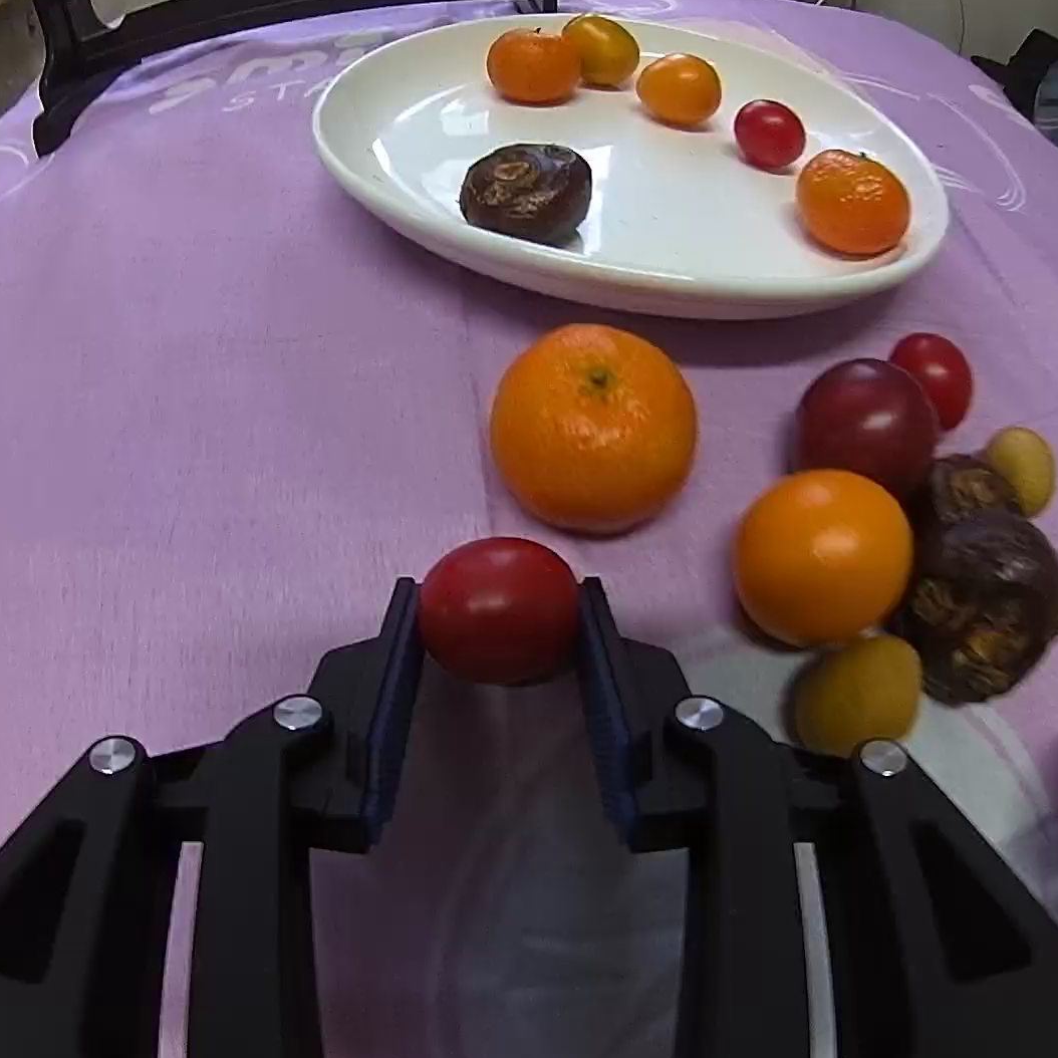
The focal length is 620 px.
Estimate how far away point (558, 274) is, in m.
0.15
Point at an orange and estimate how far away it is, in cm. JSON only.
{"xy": [591, 426], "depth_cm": 11.8}
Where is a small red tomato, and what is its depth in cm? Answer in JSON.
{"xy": [496, 611], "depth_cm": 10.3}
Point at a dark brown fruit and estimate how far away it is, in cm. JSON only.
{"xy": [524, 190], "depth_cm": 17.4}
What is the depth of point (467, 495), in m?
0.15
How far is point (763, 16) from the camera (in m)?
0.36
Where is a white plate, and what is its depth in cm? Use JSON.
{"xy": [692, 231], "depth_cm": 19.9}
